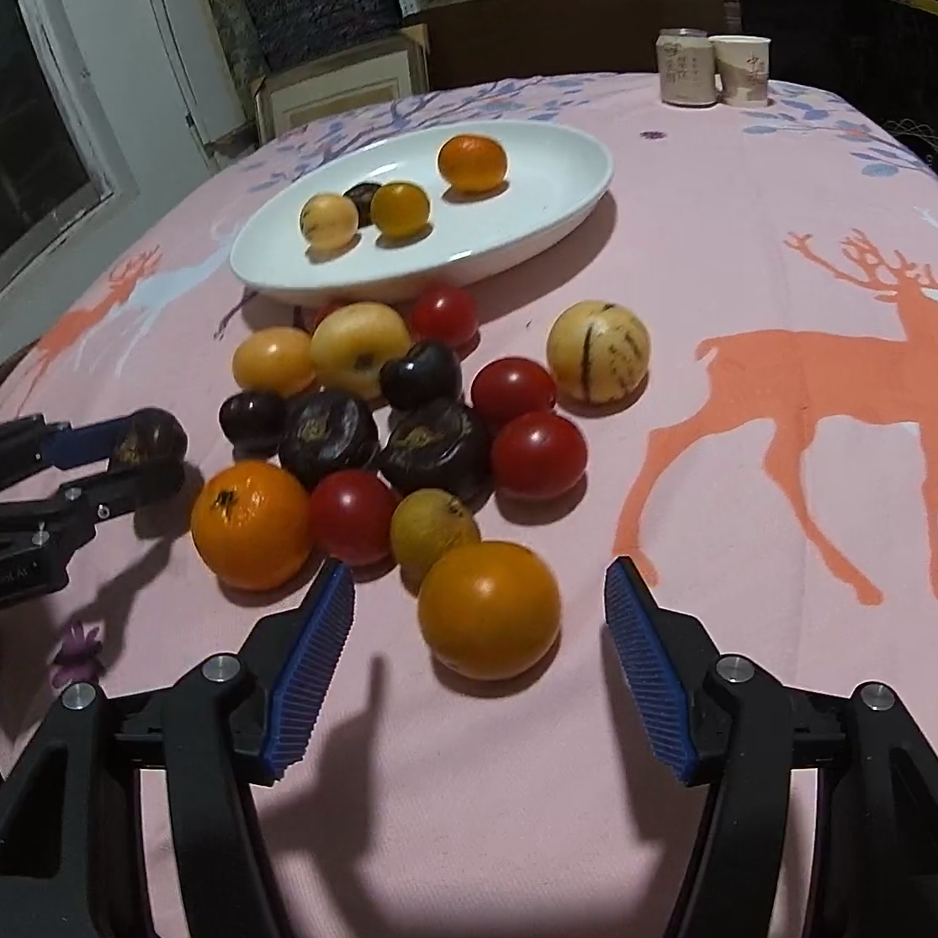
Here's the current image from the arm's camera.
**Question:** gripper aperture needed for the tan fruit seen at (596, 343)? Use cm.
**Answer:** 3.8 centimetres.

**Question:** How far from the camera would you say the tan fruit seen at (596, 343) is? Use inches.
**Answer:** 7.1 inches.

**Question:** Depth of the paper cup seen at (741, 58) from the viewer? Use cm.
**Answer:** 39.4 centimetres.

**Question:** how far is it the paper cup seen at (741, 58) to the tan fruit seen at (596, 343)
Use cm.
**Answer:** 49.4 centimetres.

